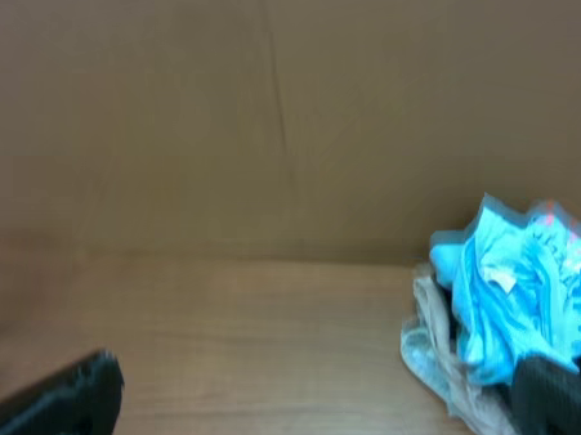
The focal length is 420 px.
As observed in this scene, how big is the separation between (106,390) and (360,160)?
522 mm

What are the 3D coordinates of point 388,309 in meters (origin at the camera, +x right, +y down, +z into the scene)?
(0.163, 0.153, 0.683)

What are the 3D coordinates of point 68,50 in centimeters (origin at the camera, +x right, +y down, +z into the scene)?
(-26.5, -20.0, 51.6)

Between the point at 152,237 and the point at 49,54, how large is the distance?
0.36 meters

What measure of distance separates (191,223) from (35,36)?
34.5 cm

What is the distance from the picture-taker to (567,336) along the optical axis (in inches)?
17.18

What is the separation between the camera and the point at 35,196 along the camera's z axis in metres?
0.74

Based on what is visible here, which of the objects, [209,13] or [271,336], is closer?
[209,13]

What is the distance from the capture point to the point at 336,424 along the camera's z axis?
56.6 cm

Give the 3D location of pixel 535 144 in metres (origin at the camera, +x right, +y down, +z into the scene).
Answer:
(0.317, -0.094, 0.519)

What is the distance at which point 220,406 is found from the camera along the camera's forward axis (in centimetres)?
60.5

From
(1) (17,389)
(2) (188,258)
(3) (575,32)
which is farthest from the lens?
(2) (188,258)

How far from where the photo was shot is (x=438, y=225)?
2.151ft

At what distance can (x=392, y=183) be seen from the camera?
0.60 metres

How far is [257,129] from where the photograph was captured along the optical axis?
1.855 feet

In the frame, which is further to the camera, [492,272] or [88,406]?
[492,272]

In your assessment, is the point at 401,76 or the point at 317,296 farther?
the point at 317,296

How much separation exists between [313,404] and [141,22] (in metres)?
0.54

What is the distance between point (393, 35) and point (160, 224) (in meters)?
0.50

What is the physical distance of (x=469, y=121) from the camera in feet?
1.67

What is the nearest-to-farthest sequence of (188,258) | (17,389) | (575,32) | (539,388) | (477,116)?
(539,388) → (575,32) → (477,116) → (17,389) → (188,258)

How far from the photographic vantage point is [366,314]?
683mm

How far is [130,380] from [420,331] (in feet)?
1.46
